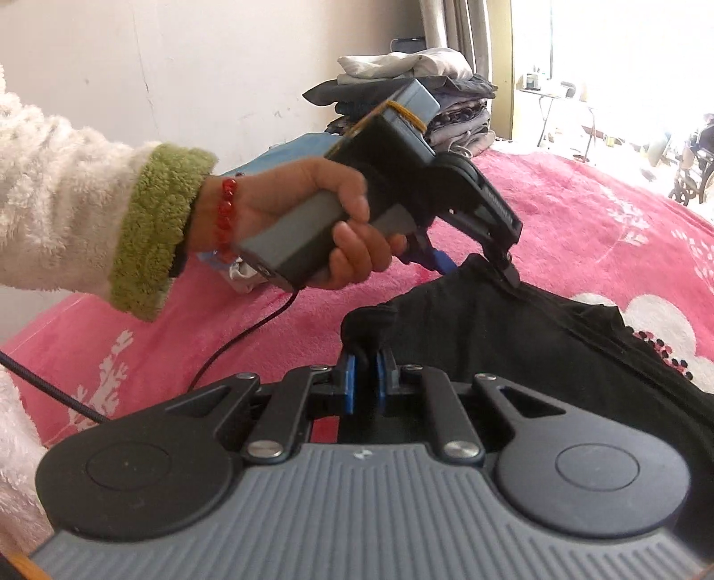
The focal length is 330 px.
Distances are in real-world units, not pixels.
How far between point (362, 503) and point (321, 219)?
7.47 inches

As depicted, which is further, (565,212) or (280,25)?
(280,25)

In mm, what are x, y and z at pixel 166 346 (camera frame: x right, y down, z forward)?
(-232, 78, 340)

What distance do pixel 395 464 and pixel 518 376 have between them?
0.252 metres

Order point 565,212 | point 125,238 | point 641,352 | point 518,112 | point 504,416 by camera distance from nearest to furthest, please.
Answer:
point 504,416
point 125,238
point 641,352
point 565,212
point 518,112

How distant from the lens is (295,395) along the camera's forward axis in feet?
0.256

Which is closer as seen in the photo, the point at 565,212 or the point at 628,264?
the point at 628,264

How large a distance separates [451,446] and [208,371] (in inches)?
12.40

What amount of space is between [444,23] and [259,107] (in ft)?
3.241

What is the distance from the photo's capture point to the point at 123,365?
1.046 feet

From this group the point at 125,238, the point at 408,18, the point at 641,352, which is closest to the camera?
the point at 125,238

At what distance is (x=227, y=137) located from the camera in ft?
3.936

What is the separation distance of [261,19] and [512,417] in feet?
4.978

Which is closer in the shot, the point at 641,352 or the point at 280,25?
the point at 641,352

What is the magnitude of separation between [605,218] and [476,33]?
4.707 ft

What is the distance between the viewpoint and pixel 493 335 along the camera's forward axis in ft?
0.985

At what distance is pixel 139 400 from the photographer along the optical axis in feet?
0.928

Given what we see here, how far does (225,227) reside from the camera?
216 mm

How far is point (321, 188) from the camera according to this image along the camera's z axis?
0.224 metres

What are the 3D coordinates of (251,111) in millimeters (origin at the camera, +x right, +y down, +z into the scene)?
(-467, -706, 1216)

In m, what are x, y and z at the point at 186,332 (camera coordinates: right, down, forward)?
(-0.210, 0.062, 0.355)

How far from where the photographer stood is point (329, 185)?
0.720 feet

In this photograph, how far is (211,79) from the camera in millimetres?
1033
